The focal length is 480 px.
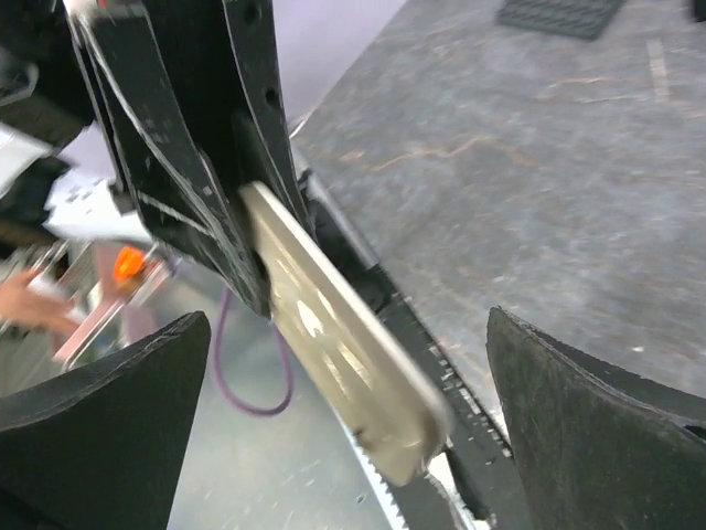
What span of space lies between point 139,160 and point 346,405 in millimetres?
134

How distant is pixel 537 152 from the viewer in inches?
18.37

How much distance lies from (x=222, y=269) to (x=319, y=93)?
60.9cm

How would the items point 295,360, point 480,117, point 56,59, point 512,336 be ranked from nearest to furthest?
point 512,336, point 56,59, point 480,117, point 295,360

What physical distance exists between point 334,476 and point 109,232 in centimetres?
33.7

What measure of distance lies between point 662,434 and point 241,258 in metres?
0.149

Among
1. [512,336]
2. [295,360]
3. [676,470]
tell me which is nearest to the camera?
[676,470]

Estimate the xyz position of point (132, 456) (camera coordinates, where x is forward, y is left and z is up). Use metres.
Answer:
(0.098, 0.046, -0.040)

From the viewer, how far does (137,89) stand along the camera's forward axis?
0.557ft

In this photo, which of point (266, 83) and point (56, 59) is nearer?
point (266, 83)

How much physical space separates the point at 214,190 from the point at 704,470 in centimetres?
16.5

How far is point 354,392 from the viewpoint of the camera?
14.9cm

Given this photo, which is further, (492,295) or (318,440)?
(318,440)

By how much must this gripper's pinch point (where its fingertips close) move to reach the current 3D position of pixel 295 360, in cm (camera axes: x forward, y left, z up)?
(41.5, 6.6, -9.5)

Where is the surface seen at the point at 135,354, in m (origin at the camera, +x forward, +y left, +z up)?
(0.104, 0.048, -0.020)

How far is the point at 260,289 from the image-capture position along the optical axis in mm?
186

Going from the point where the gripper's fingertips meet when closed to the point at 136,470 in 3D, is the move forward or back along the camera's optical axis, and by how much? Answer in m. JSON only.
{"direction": "back", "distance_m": 0.050}

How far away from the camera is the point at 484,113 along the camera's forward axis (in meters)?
0.523

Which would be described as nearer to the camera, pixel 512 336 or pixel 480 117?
pixel 512 336

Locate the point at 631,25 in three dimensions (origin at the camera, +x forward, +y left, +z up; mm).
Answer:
(453, -266, 228)

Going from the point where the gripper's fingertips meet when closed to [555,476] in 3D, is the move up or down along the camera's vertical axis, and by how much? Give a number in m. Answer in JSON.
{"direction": "down", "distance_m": 0.027}

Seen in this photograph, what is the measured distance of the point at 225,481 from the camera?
567 mm

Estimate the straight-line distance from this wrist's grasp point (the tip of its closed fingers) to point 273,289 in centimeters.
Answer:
4.4

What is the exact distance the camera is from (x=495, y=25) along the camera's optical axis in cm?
55.5

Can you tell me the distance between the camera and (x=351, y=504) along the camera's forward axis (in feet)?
1.498

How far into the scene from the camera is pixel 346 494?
46.4cm

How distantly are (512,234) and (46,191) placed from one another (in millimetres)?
459
